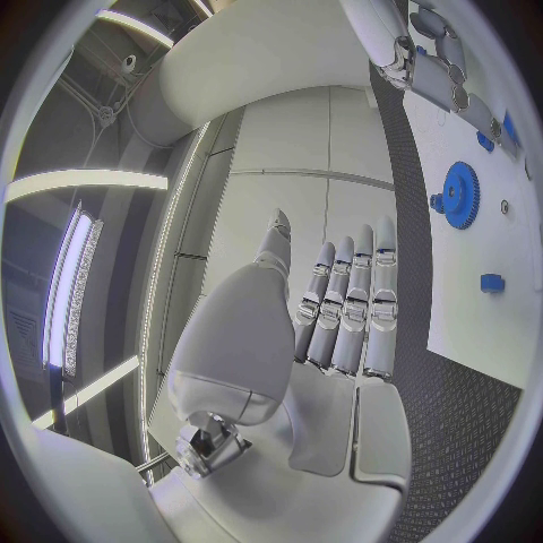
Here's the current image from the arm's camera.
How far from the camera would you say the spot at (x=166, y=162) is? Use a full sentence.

The camera sees the spot at (x=166, y=162) at a depth of 1.783 metres.

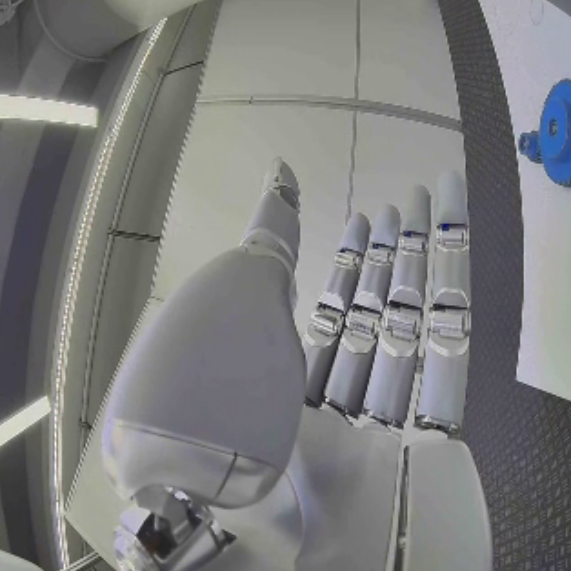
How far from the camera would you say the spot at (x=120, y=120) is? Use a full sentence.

The camera sees the spot at (x=120, y=120) at a depth of 1.726 metres.

